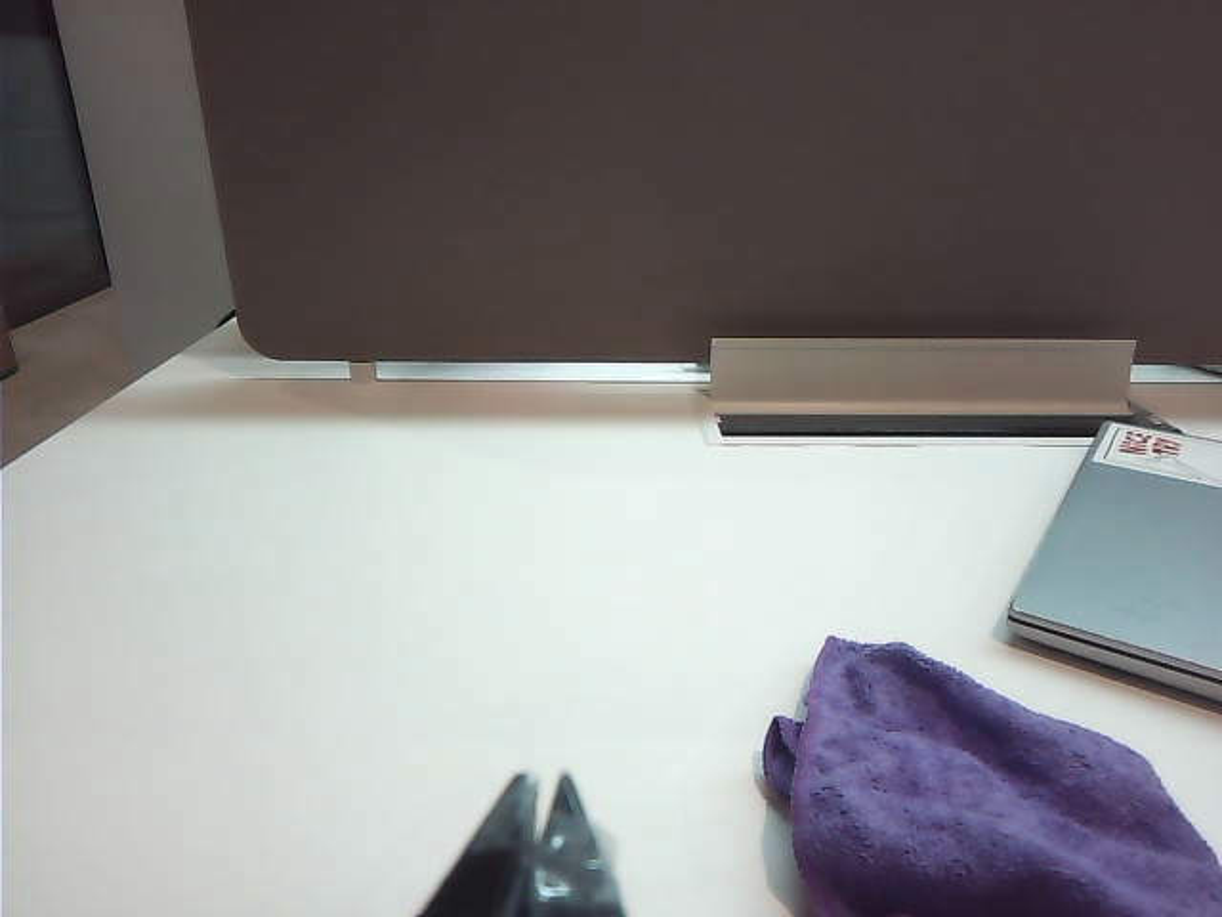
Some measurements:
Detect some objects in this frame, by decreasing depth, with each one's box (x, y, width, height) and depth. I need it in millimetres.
1. dark brown desk divider: [187, 0, 1035, 361]; 716 mm
2. gray rectangular box: [1008, 424, 214, 277]; 457 mm
3. purple towel: [764, 638, 458, 279]; 302 mm

